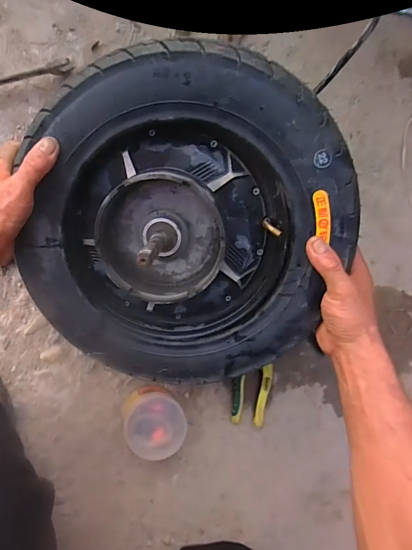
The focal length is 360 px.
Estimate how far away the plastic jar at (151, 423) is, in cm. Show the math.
Endpoints: (154, 385), (154, 461)
Actual size ≈ 10.8 cm
Size in pixels = 461 − 385 = 76 px
Depth = focal length × actual size ÷ size in pixels = 360 × 10.8 ÷ 76 = 51.2 cm
